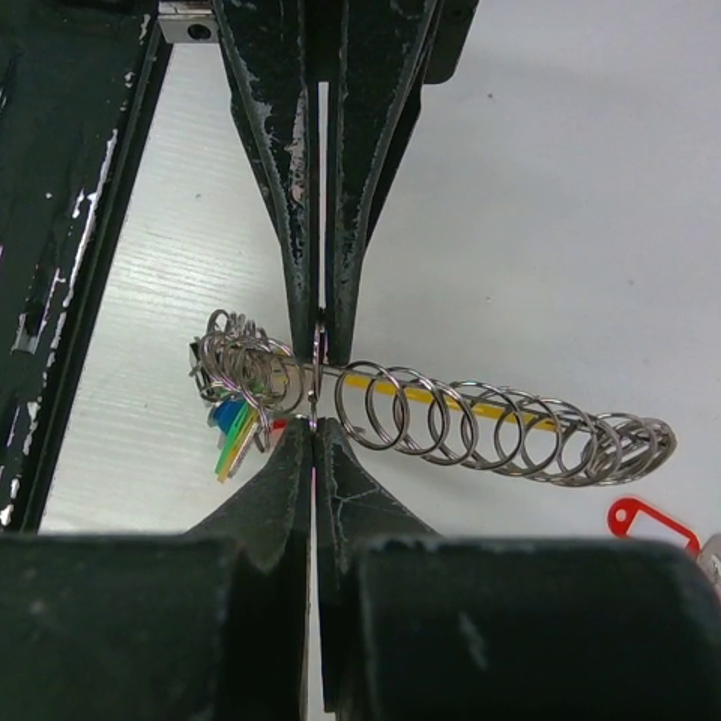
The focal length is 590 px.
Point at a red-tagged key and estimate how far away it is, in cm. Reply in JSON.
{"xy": [631, 518], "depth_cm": 28.9}
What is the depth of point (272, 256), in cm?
29.7
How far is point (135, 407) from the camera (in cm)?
28.0
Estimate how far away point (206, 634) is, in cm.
3.1
